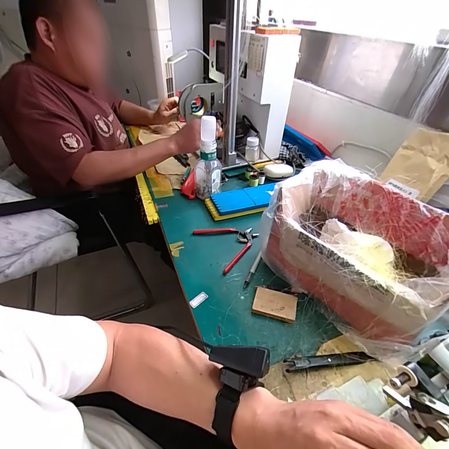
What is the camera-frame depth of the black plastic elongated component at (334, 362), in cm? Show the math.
Edge pixels: (284, 366), (370, 356)
Actual size across the view ≈ 12.8 cm
Size in pixels = √((370 − 284)² + (366 − 356)²) = 87 px
Focal length ≈ 260 px
Depth = focal length × actual size ÷ size in pixels = 260 × 12.8 ÷ 87 = 38.3 cm
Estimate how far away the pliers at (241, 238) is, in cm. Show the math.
Edge pixels: (191, 234), (259, 234)
Actual size across the view ≈ 14.8 cm
Size in pixels = 259 − 191 = 68 px
Depth = focal length × actual size ÷ size in pixels = 260 × 14.8 ÷ 68 = 56.6 cm
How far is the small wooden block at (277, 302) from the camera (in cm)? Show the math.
Edge pixels: (253, 299), (296, 310)
Actual size across the view ≈ 7.7 cm
Size in pixels = √((296 − 253)² + (310 − 299)²) = 44 px
Depth = focal length × actual size ÷ size in pixels = 260 × 7.7 ÷ 44 = 45.5 cm
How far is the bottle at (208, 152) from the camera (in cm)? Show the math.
Edge pixels: (207, 115), (207, 198)
Actual size across the view ≈ 20.4 cm
Size in pixels = 198 − 115 = 83 px
Depth = focal length × actual size ÷ size in pixels = 260 × 20.4 ÷ 83 = 63.9 cm
